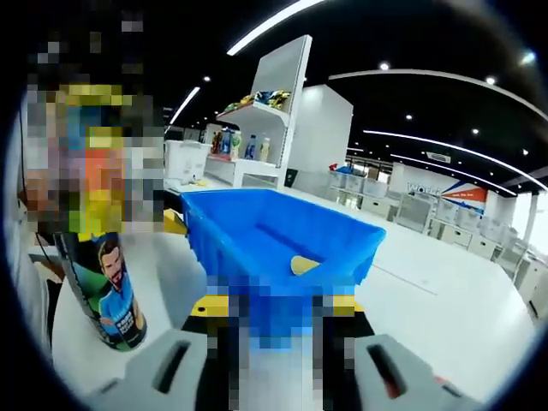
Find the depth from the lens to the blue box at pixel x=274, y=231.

~299mm

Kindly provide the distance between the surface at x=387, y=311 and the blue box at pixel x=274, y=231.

~231mm

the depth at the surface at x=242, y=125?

~1452mm

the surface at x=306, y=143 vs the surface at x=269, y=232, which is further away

the surface at x=306, y=143

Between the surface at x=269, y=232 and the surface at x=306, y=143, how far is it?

~2722mm

